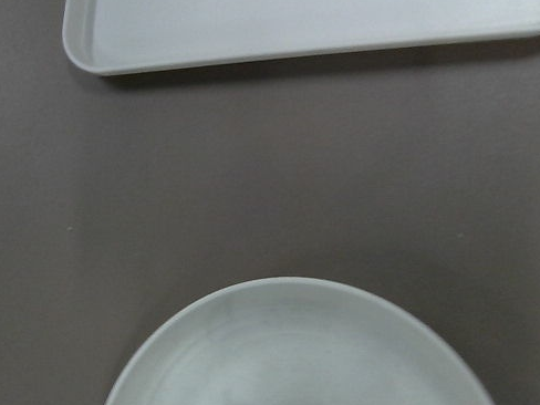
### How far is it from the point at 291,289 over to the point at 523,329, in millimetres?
110 mm

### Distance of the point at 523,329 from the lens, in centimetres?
24.5 cm

